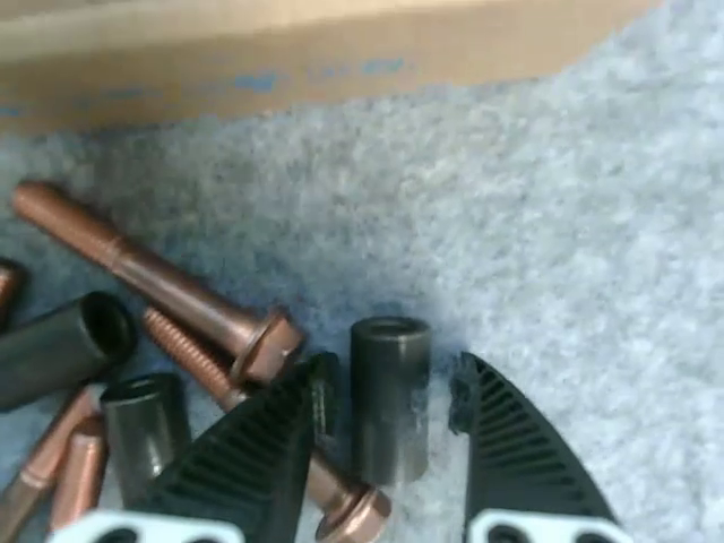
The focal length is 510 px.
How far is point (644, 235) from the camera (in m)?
0.115
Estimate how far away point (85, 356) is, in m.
0.113
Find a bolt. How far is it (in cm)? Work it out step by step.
Position in the image: (263, 345)
Opposite edges: (47, 183), (283, 364)
Size in pixels = √((283 - 47)² + (364 - 183)²) = 297 px
True size ≈ 7.1 cm
Distance from the camera = focal length · true size / size in pixels = 510 · 7.1 / 297 = 12.2 cm
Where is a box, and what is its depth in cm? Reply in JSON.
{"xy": [86, 62], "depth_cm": 7.0}
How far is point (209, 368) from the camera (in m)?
0.121
